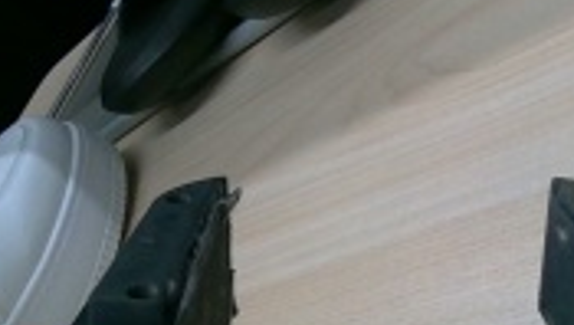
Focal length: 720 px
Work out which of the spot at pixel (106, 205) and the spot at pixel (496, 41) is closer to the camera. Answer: That would be the spot at pixel (496, 41).
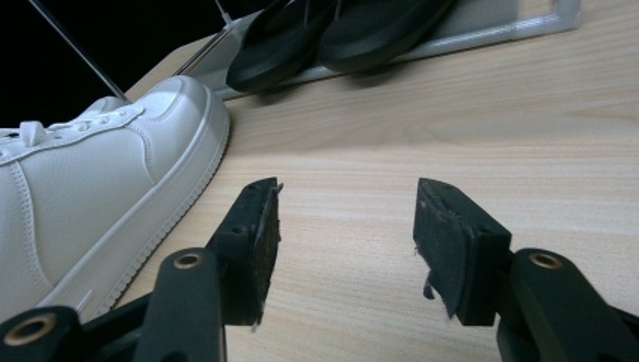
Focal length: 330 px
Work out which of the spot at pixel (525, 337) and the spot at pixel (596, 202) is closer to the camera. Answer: That would be the spot at pixel (525, 337).
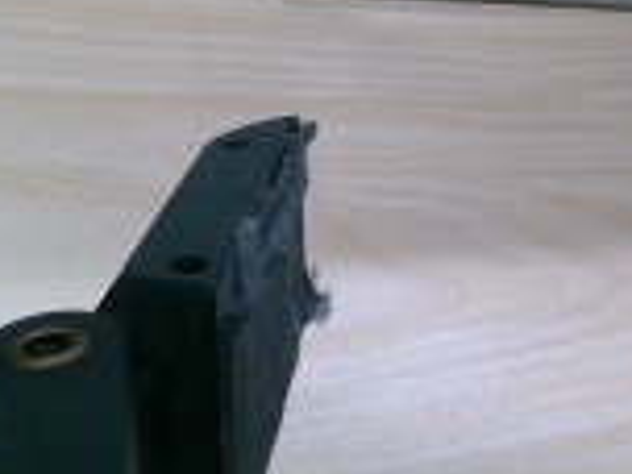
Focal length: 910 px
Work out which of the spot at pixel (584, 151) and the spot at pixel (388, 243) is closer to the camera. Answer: That would be the spot at pixel (388, 243).
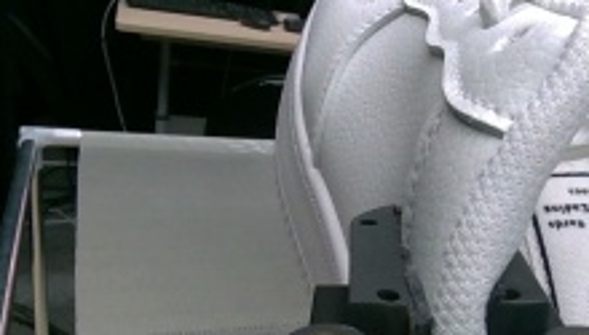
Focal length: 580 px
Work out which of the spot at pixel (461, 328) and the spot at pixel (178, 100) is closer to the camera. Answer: That would be the spot at pixel (461, 328).
